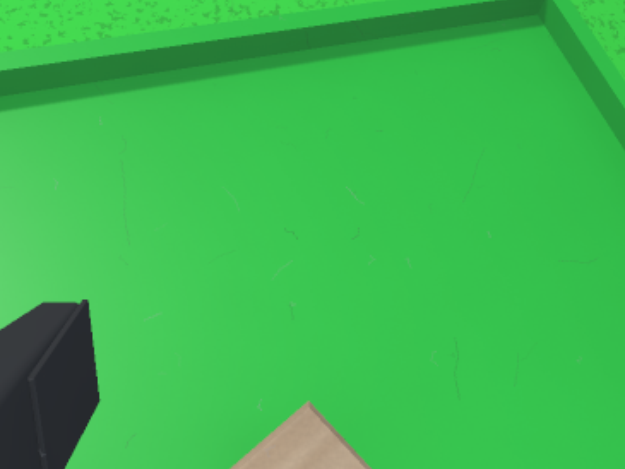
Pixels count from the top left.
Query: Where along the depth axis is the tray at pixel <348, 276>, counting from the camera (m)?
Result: ~0.174 m
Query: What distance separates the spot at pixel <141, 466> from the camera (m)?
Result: ~0.148 m
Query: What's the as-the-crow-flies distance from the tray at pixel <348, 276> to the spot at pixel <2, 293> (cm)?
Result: ~7.0 cm
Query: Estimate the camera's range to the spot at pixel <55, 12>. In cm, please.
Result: ~20.6 cm
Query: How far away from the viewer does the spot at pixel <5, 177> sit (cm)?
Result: ~17.6 cm
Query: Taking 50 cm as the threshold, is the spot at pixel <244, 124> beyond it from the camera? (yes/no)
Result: no
